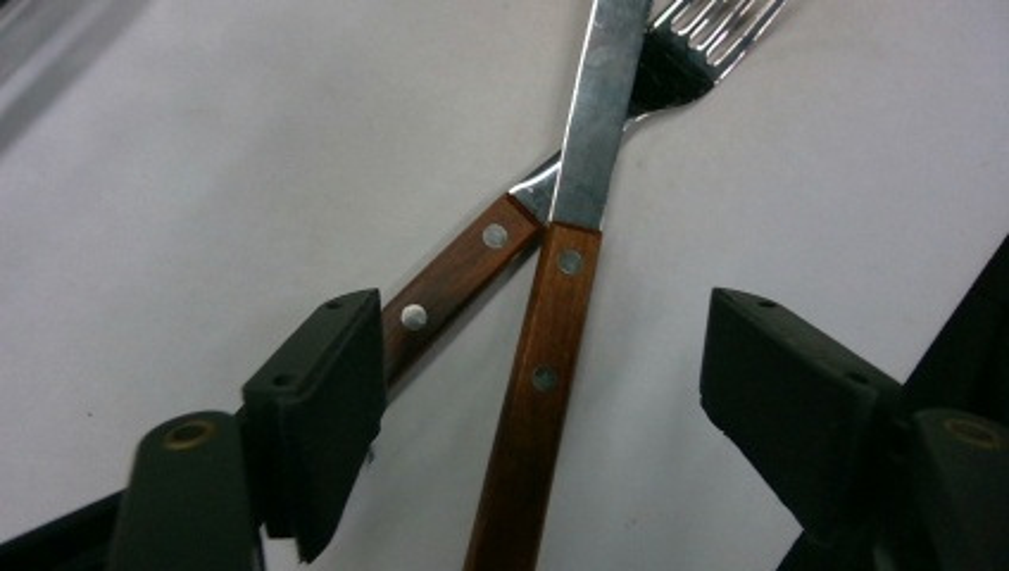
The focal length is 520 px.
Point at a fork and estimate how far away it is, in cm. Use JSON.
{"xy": [703, 34], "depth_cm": 14.0}
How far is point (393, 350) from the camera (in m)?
0.122
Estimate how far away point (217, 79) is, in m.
0.134
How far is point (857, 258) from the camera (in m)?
0.135
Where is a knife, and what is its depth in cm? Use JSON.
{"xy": [531, 424], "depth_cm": 11.8}
